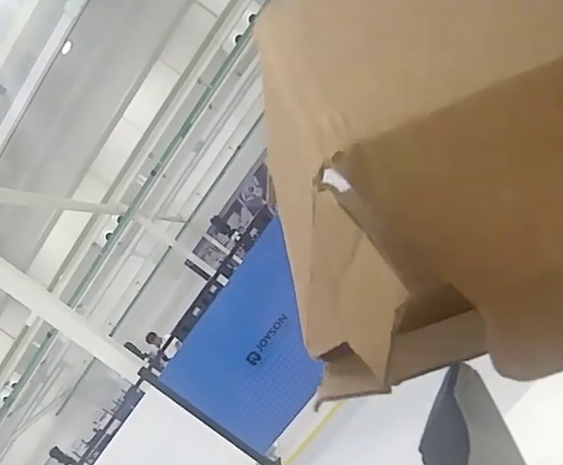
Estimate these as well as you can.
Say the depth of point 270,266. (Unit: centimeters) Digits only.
326.3

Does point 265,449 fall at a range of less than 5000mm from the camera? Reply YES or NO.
YES

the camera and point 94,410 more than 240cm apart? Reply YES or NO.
YES

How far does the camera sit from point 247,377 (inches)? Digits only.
127.4

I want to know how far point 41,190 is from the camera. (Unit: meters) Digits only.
5.306

